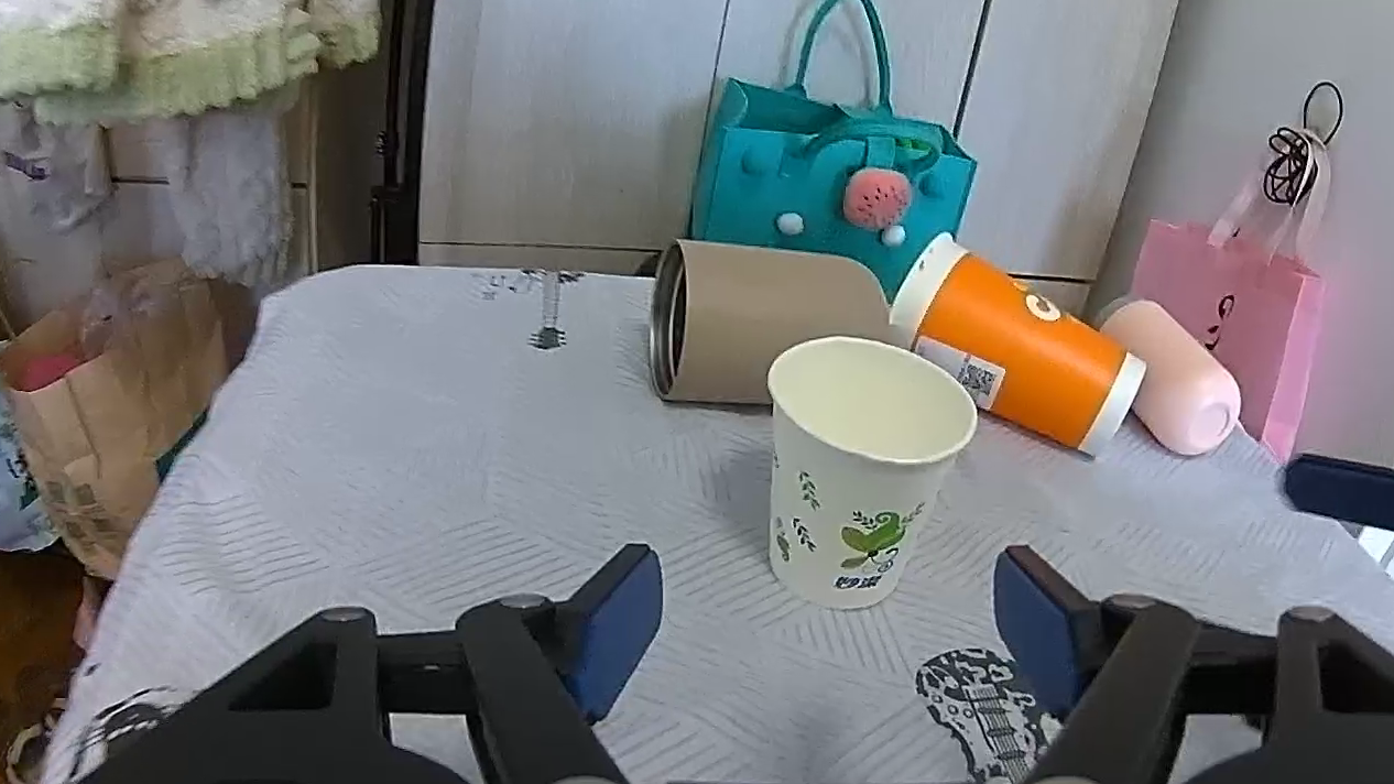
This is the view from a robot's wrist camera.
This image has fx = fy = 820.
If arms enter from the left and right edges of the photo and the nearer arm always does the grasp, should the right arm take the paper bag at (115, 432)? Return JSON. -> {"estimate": "no"}
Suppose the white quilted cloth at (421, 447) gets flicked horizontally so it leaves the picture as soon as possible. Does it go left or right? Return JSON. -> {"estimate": "left"}
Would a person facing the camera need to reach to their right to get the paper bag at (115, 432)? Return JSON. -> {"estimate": "yes"}
